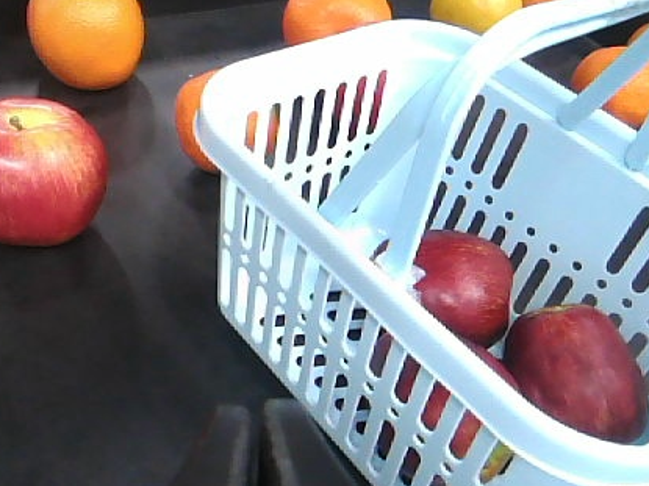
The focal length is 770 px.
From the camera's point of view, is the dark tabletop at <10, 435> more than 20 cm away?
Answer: yes
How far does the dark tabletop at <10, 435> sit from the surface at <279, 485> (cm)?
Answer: 34.2 cm
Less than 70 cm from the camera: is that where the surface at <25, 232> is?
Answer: yes
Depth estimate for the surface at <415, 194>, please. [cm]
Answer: 28.6 cm
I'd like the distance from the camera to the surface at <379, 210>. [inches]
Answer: 20.9 in
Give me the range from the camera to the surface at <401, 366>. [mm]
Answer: 332 mm
